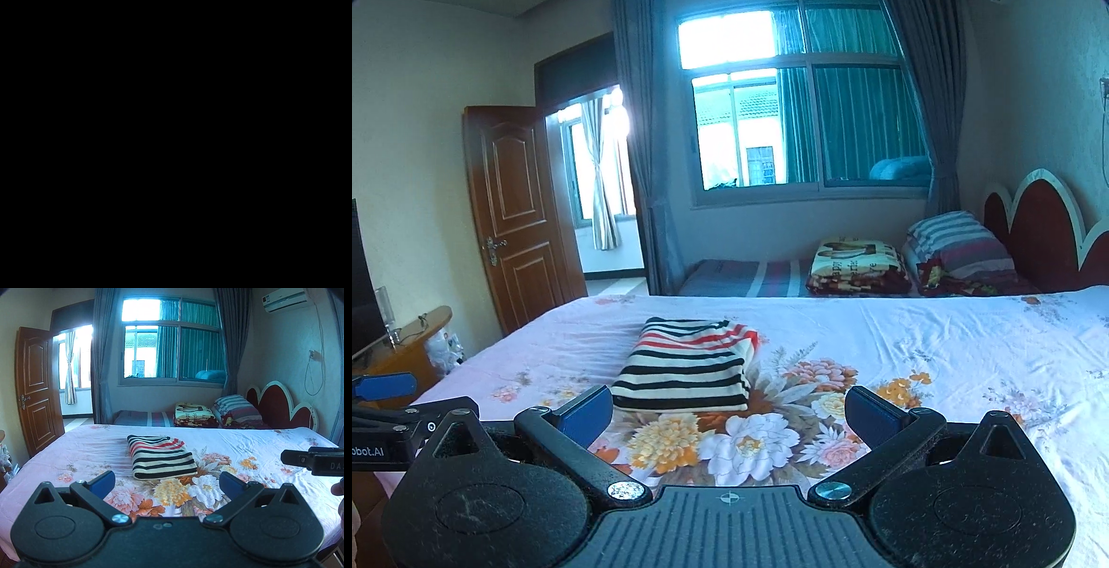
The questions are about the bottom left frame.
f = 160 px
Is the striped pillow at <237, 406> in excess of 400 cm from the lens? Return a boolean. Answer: False
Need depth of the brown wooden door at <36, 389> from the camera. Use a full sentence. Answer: The brown wooden door at <36, 389> is at a depth of 163 cm.
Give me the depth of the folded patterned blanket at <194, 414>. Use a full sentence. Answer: The z-distance from the camera to the folded patterned blanket at <194, 414> is 177 cm.
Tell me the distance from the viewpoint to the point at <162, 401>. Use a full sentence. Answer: The z-distance from the camera to the point at <162, 401> is 229 cm.
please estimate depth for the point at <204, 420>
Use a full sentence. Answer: The point at <204, 420> appears at a camera distance of 173 cm.
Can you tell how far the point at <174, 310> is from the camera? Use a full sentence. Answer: The range from the camera to the point at <174, 310> is 187 cm.
